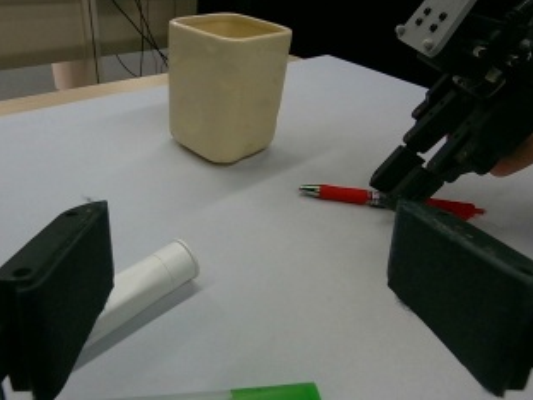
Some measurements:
the cup at (228, 52)/the white tube at (164, 269) closer to camera ... The white tube
grip width for the cup at (228, 52) ... 3.9 inches
sensor-to-pen at (351, 195) distance ... 11.9 inches
length estimate for the cup at (228, 52) ... 5.6 inches
